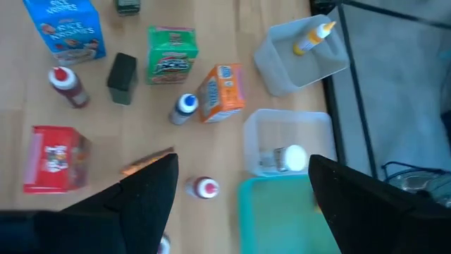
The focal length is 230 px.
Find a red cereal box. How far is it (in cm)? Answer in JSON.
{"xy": [60, 147], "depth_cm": 25.6}
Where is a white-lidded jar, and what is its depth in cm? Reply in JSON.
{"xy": [282, 159], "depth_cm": 38.9}
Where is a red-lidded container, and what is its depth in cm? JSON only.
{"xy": [63, 77], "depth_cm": 29.5}
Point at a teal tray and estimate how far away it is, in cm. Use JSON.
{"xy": [284, 228], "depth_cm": 47.4}
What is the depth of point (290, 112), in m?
0.476
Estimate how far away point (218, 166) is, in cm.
45.1
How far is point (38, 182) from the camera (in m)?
0.244
